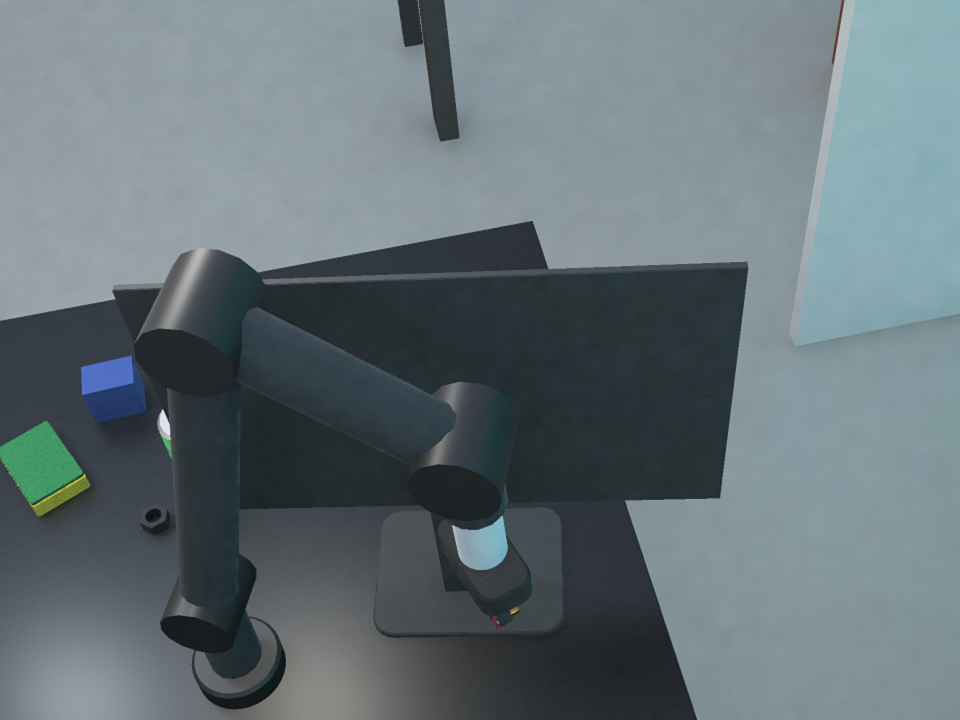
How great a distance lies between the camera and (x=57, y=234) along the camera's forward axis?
115.00 inches

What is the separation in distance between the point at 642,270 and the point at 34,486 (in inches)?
34.86

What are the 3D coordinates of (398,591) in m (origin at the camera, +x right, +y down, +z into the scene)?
(-0.095, 0.270, 1.435)

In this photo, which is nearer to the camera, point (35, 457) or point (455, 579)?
point (455, 579)

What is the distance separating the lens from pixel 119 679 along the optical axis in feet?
4.59

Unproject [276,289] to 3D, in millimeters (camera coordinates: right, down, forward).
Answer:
(-181, -63, 1096)

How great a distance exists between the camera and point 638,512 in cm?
228.1

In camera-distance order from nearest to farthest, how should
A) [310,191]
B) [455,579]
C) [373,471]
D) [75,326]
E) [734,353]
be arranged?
[734,353]
[373,471]
[455,579]
[75,326]
[310,191]

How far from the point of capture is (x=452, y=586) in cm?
142.2

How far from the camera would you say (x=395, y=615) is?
1.42 metres

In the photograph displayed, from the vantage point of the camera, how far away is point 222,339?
2.925 feet

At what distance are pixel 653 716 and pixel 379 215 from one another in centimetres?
176.7

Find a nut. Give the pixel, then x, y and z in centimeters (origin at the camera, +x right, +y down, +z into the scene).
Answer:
(158, 524), at (-39.6, 20.3, 151.6)

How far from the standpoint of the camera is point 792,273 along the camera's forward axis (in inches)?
104.48

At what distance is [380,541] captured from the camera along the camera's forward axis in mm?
1484

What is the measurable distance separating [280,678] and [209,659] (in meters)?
0.09

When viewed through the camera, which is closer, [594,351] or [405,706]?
[594,351]

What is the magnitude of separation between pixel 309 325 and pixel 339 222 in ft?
5.82

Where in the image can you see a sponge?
(43, 468)
